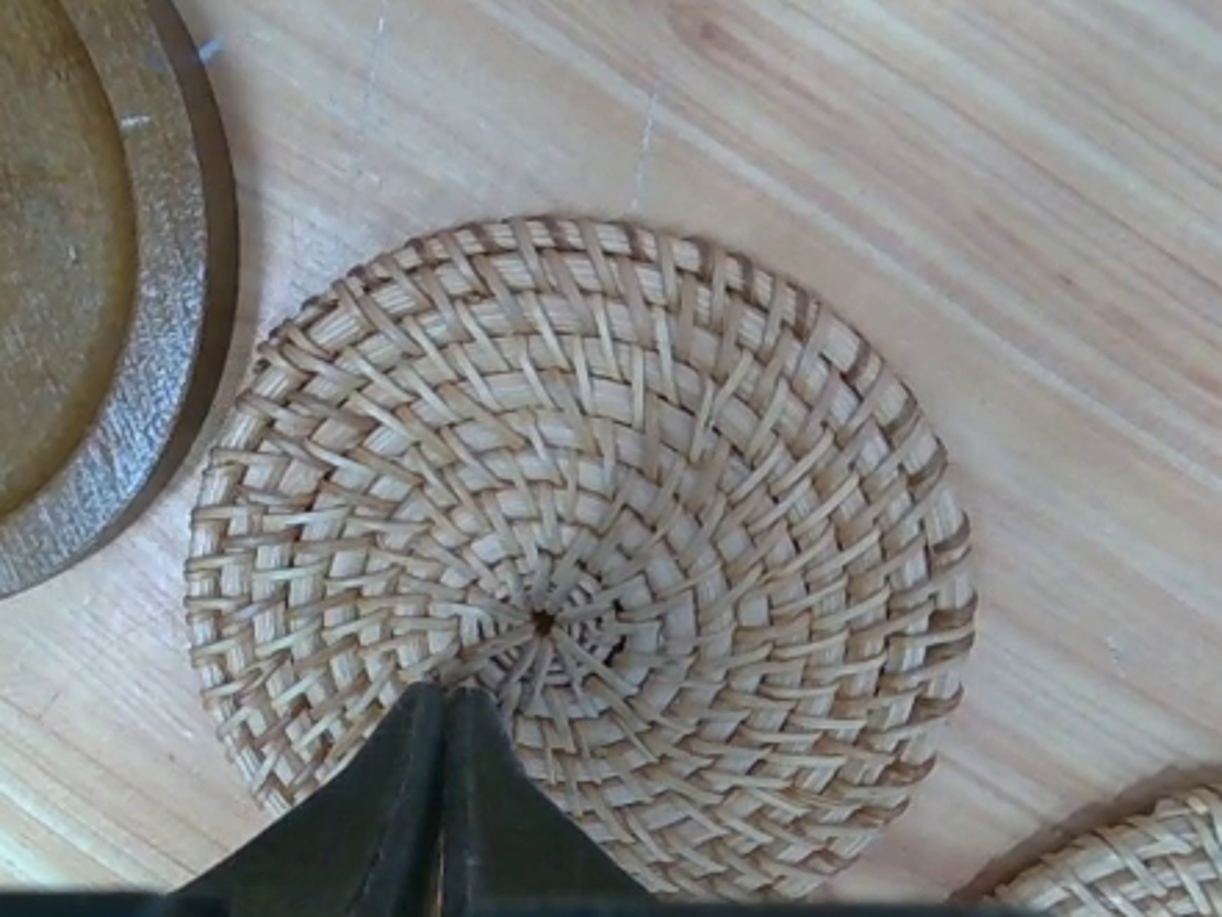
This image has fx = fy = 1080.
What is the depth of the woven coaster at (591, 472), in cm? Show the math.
Actual size ≈ 10.5 cm
Edge pixels: (208, 467), (970, 627)
Size in the image = sqrt((970 - 208)^2 + (627 - 467)^2) = 779 px
Depth = focal length * actual size / size in the image = 1080 * 10.5 / 779 = 14.6 cm
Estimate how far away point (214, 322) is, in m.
0.14
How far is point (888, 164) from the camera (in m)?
0.13
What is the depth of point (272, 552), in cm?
15.0
